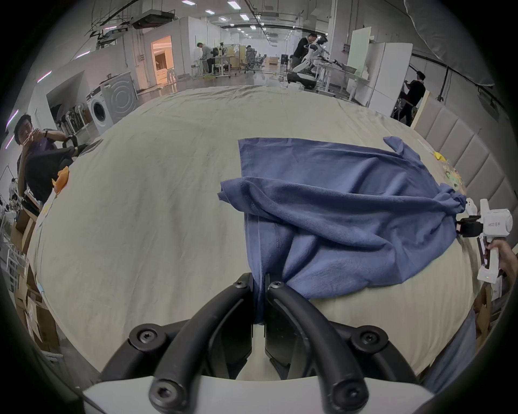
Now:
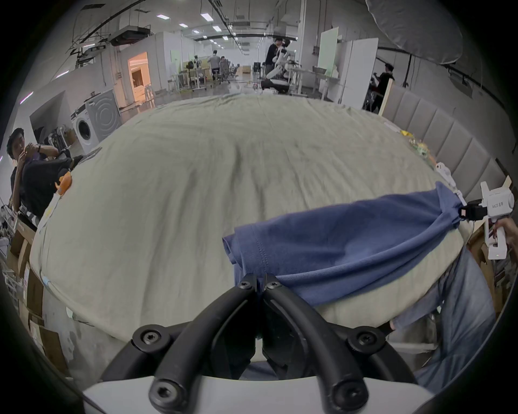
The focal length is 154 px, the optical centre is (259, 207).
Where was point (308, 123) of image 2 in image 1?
[338, 133]
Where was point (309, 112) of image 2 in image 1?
[339, 117]
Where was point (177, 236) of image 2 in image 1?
[148, 298]
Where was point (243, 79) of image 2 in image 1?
[269, 70]
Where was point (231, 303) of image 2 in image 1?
on the gripper
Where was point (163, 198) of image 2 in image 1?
[138, 235]
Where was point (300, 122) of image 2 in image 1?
[328, 130]
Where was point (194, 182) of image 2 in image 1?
[176, 218]
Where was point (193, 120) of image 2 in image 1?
[199, 115]
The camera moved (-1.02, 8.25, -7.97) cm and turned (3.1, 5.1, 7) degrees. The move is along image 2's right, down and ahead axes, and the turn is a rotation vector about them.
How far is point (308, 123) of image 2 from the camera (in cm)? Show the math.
In image 1: (338, 133)
Lens distortion: too large to triangulate
Estimated depth ~ 46.7 cm
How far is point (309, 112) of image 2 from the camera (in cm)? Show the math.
In image 1: (339, 117)
Lens distortion: too large to triangulate
Estimated depth ~ 57.6 cm
